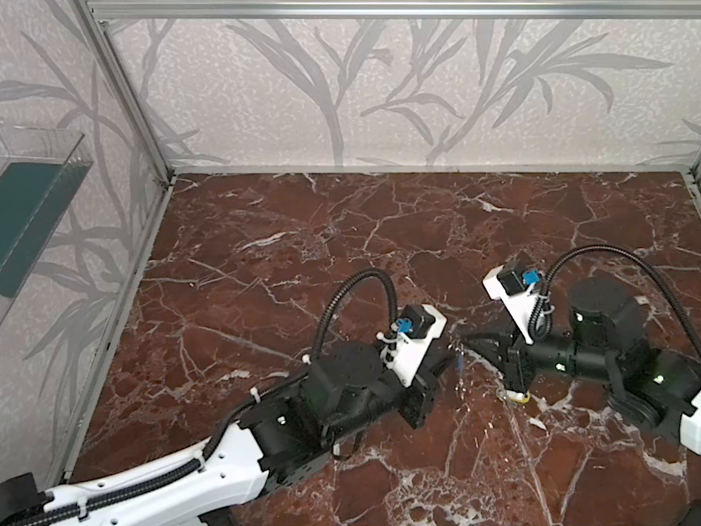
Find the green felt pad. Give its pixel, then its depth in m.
(11, 227), 0.654 m
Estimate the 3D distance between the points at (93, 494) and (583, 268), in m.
0.867
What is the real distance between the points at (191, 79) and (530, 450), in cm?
90.1
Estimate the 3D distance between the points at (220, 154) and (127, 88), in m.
0.235
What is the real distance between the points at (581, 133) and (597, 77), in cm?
14.2
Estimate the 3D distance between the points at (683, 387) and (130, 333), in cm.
87.2
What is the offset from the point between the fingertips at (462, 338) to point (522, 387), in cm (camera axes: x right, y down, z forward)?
6.3, 4.0, -8.3
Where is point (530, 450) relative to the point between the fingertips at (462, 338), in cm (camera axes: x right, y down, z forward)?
11.7, 19.7, 12.3
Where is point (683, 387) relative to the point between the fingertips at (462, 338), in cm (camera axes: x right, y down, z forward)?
20.2, 1.0, -18.2
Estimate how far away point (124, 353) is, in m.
0.971
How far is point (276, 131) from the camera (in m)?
1.204
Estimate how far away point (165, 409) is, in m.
0.897
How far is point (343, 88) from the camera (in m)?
1.119
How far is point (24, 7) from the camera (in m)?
0.836
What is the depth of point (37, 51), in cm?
86.6
